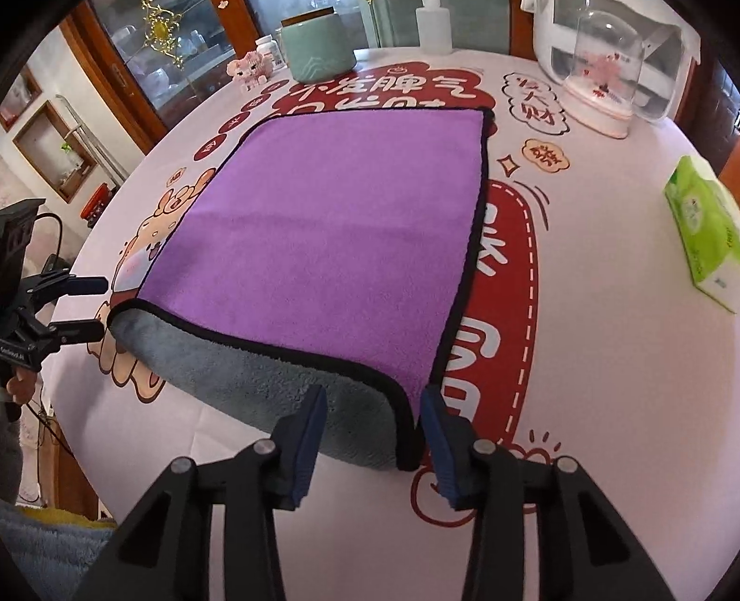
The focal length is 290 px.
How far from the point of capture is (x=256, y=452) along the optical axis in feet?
0.223

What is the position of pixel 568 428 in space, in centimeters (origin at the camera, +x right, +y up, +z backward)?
(11.1, -6.9, -12.0)

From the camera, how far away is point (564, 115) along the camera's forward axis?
0.247m

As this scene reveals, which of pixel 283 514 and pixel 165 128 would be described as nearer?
pixel 283 514

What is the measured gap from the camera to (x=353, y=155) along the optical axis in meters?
0.241

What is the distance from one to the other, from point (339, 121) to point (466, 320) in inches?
10.27

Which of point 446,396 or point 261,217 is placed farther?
point 261,217

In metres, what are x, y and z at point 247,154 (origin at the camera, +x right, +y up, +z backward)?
(-0.143, 0.173, -0.285)

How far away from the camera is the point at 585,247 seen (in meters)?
0.165

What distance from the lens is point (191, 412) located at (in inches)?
6.47

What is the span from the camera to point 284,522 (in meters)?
0.124

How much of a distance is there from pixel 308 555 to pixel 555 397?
0.550 feet

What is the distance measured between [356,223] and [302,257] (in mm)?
46

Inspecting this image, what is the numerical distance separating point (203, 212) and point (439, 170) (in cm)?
23.2

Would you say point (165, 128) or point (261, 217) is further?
point (165, 128)

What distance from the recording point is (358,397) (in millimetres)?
134

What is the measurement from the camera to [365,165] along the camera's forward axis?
0.231 m

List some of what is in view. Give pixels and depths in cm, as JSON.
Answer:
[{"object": "desk", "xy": [607, 393], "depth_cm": 12.1}]
